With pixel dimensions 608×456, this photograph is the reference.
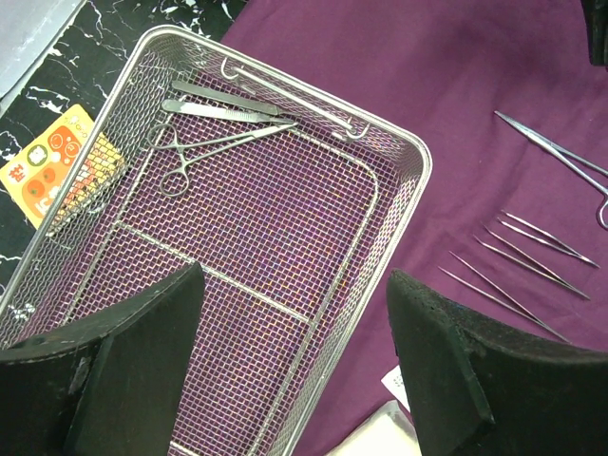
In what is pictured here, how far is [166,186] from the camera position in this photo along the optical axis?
350 millimetres

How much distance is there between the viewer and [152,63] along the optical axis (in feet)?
1.03

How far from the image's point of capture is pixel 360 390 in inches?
13.01

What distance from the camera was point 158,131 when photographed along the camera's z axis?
0.35m

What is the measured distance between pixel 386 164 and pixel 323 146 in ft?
0.20

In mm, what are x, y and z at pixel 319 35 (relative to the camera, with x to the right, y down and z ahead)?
(22, -187, 356)

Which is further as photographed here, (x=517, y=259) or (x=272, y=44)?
(x=272, y=44)

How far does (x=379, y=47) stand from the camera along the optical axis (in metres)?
0.35

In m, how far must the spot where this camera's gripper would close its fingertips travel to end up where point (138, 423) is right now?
0.07

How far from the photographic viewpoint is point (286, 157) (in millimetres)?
350

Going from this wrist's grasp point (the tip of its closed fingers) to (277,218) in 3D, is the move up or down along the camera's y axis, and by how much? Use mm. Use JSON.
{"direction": "up", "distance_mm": 30}

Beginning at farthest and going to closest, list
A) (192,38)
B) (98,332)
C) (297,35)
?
(297,35) > (192,38) > (98,332)

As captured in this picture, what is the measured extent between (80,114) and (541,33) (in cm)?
44.3

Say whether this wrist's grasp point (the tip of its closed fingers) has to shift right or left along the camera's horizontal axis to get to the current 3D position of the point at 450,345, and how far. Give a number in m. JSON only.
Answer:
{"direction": "right", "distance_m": 0.038}

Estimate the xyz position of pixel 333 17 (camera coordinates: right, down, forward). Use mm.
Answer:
(36, -205, 356)

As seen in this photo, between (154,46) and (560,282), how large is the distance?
403mm

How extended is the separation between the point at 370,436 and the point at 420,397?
0.25 metres

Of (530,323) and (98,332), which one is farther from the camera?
(530,323)

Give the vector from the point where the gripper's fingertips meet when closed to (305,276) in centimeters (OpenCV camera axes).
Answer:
(0.9, 2.3, 18.9)

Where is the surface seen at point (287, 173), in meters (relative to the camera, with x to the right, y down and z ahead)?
(-0.009, -0.053, 0.345)

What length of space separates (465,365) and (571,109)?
14.52 inches

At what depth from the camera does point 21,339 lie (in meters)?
0.32

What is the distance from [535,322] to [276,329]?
23.1 cm

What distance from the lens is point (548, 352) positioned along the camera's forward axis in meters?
0.07

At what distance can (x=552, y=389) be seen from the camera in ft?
0.17

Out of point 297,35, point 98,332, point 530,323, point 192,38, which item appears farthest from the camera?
point 297,35

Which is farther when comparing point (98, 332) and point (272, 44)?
point (272, 44)
